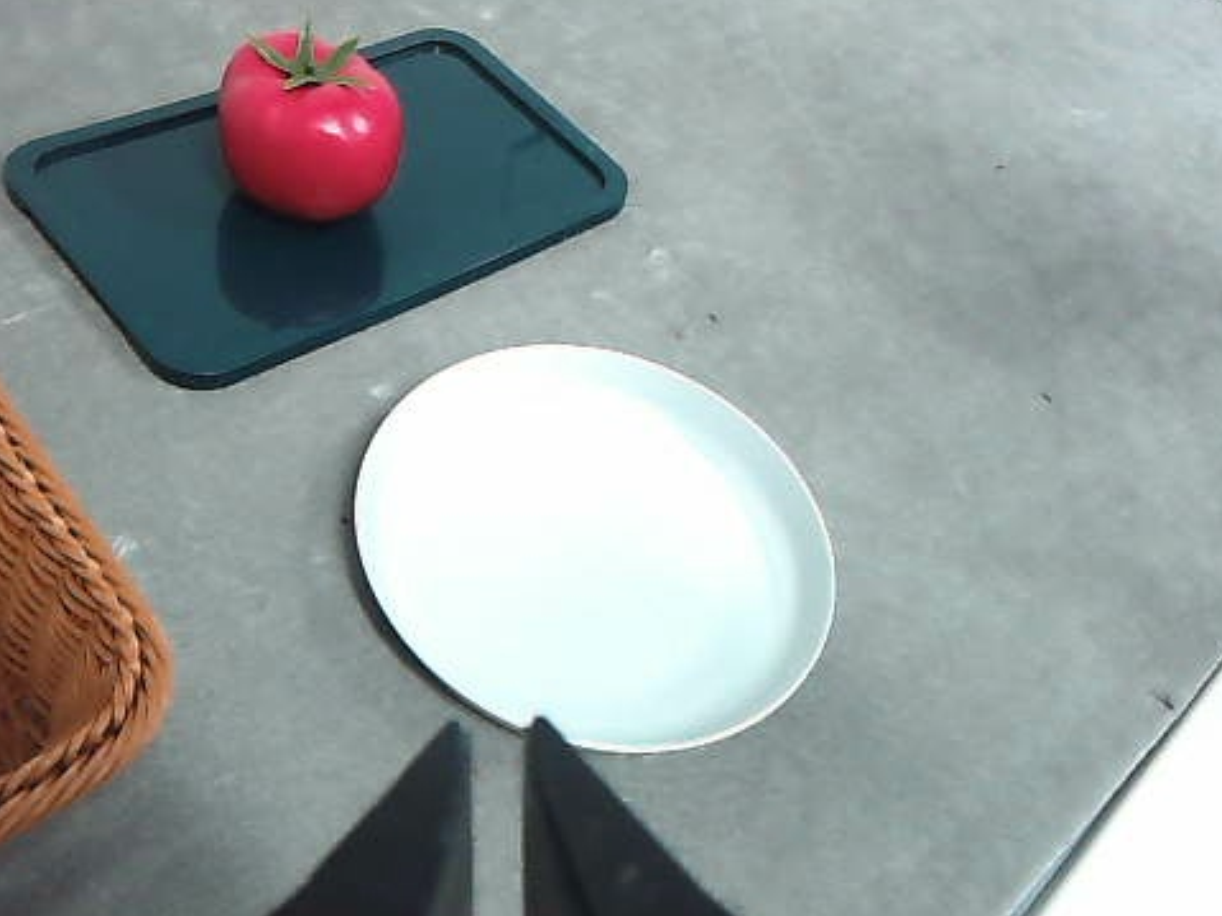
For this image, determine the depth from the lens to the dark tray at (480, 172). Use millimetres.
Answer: The depth of the dark tray at (480, 172) is 590 mm.
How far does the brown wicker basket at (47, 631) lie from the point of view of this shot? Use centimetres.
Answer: From the viewpoint of this photo, the brown wicker basket at (47, 631) is 35.5 cm away.
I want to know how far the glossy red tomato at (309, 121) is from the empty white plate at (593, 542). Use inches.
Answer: The glossy red tomato at (309, 121) and the empty white plate at (593, 542) sit about 8.5 in from each other.
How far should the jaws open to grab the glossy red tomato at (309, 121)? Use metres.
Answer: The estimated width of the glossy red tomato at (309, 121) is 0.080 m.
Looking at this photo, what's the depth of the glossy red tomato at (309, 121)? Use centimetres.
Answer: Relative to the camera, the glossy red tomato at (309, 121) sits at a depth of 49.4 cm.
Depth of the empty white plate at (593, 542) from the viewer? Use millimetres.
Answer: The depth of the empty white plate at (593, 542) is 457 mm.
